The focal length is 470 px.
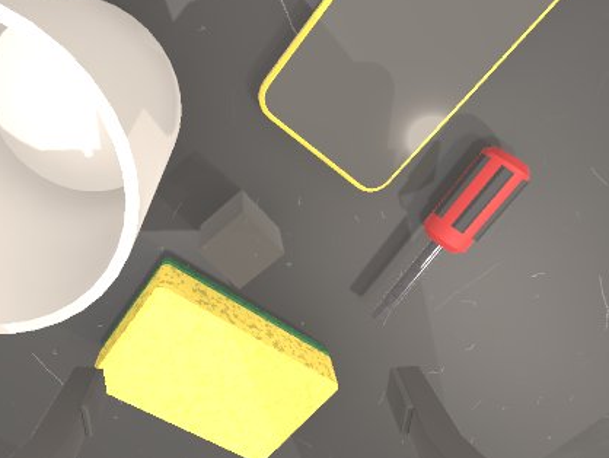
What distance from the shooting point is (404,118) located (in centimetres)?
19.9

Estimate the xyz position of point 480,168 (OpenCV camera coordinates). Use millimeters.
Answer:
(71, -25, 205)

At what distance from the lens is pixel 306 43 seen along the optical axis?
181 mm

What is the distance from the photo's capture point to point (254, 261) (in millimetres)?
196

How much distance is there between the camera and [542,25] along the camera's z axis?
0.657ft

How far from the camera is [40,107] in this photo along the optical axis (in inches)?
7.00

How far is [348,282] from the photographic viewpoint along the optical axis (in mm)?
238

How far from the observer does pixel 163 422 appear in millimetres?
262

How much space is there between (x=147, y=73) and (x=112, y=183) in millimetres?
74

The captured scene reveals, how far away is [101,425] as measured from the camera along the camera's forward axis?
0.26m

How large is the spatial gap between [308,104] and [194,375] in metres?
0.13

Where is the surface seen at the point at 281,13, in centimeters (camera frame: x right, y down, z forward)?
(-0.9, -8.2, 18.3)

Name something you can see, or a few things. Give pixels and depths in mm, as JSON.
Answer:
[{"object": "sponge", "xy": [214, 363], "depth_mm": 211}, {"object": "screwdriver", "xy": [464, 215], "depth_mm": 206}, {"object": "phone", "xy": [430, 21], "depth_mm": 185}, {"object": "block", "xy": [239, 239], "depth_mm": 191}]
